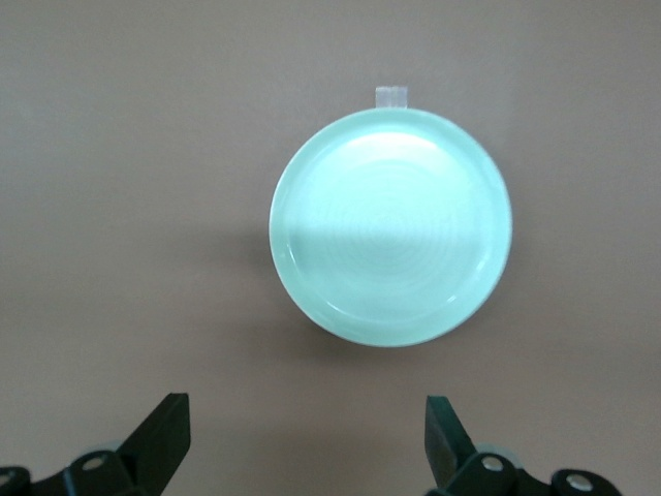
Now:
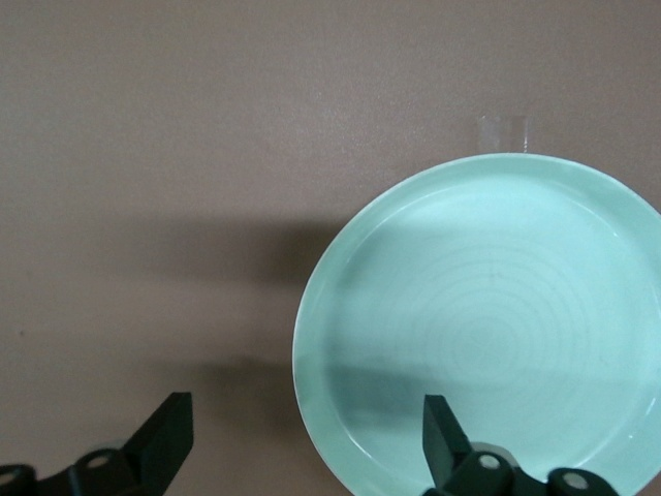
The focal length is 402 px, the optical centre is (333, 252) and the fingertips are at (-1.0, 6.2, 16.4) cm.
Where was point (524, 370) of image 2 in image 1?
[412, 242]
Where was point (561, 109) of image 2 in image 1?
[426, 80]
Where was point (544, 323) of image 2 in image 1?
[422, 212]
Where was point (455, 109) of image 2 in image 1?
[363, 83]
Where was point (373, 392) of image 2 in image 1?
[320, 258]
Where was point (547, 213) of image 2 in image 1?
[418, 145]
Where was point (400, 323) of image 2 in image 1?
[334, 216]
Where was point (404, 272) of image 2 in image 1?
[335, 184]
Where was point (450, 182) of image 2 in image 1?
[359, 127]
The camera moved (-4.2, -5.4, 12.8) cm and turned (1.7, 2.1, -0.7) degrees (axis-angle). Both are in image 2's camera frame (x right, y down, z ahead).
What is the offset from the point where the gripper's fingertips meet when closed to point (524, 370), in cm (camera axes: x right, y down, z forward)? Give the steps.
Same point in image 1: (412, 242)
Lens distortion: small
Corrected for the turn = (412, 242) rotated by (-1.7, -2.1, 0.7) degrees = (397, 255)
Shift in x = 397 - 524 = -127 px
Pixels from centre = 397 - 333 = 64 px
Depth = (focal length · move right - pixels from centre · move ahead) / shift = (402 · (-4.2) - 64 · 12.8) / (-127) = (-1688.4 - 819.2) / (-127) = -2507.6 / (-127) = 19.7 cm
Right of the camera = (x - centre x) · depth / focal length = (524 - 333) · 19.7 / 402 = 9.4 cm
Down from the camera = (y - centre y) · depth / focal length = (370 - 252) · 19.7 / 402 = 5.8 cm
From the fingertips = (right, down, depth) - fingertips = (9.4, 5.8, 19.7) - (-1.0, 6.2, 16.4) = (10.4, -0.4, 3.3) cm
If I closed now, would that point be between the fingertips? no
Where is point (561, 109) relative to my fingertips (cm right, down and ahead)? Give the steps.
Same point in image 1: (426, 80)
Lens distortion: small
Corrected for the turn = (426, 80) rotated by (-1.7, -2.1, 0.7) degrees = (412, 96)
Shift in x = 412 - 561 = -149 px
Pixels from centre = 412 - 333 = 79 px
Depth = (focal length · move right - pixels from centre · move ahead) / shift = (402 · (-4.2) - 79 · 12.8) / (-149) = (-1688.4 - 1011.2) / (-149) = -2699.6 / (-149) = 18.1 cm
Right of the camera = (x - centre x) · depth / focal length = (561 - 333) · 18.1 / 402 = 10.3 cm
Down from the camera = (y - centre y) · depth / focal length = (109 - 252) · 18.1 / 402 = -6.4 cm
From the fingertips = (right, down, depth) - fingertips = (10.3, -6.4, 18.1) - (-1.0, 6.2, 16.4) = (11.3, -12.6, 1.7) cm
If I closed now, would that point be between the fingertips? no
